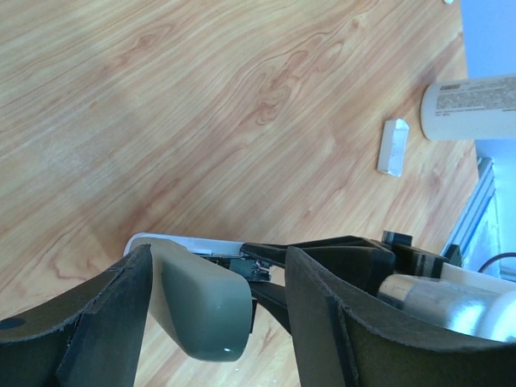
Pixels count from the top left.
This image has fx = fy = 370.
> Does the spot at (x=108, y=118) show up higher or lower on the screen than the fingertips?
In the picture, the spot at (x=108, y=118) appears higher than the fingertips.
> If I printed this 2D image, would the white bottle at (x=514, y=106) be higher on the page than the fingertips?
Yes.
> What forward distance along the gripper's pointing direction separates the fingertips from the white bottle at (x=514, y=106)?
The forward distance from the fingertips along the gripper's axis to the white bottle at (x=514, y=106) is 9.4 inches.
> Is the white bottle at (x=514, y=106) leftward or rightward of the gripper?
Aligning the TCP with the white bottle at (x=514, y=106) requires a shift to the right.
